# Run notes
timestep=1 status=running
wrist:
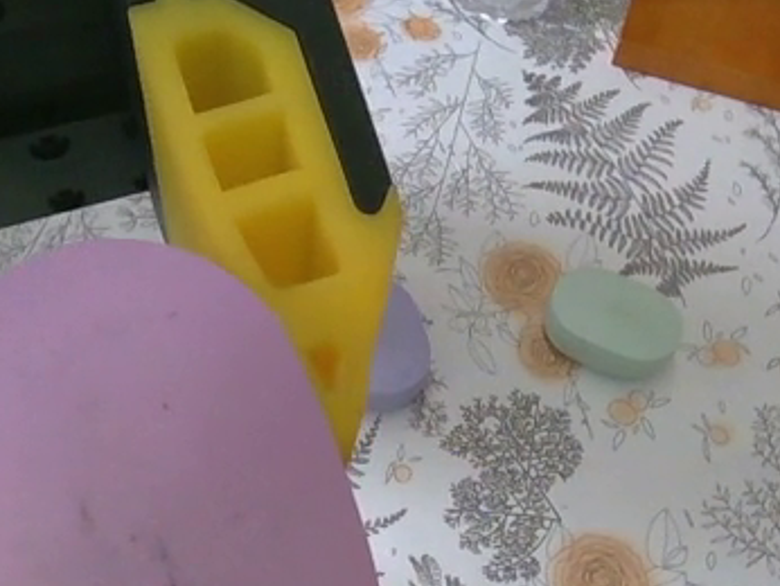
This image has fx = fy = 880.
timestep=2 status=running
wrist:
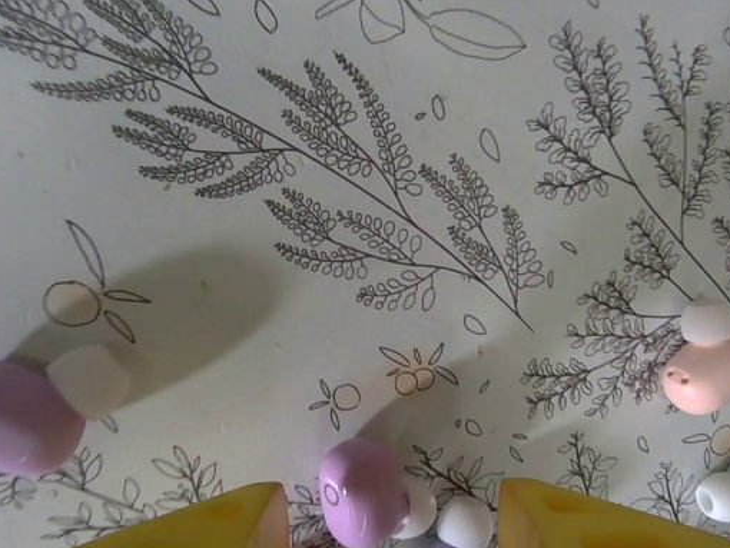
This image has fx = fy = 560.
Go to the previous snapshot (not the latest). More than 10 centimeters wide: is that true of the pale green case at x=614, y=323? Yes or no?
no
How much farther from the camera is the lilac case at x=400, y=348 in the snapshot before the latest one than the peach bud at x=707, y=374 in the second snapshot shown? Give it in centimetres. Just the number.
24.6
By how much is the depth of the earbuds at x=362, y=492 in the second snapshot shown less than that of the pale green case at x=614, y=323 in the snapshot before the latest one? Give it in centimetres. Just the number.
27.9
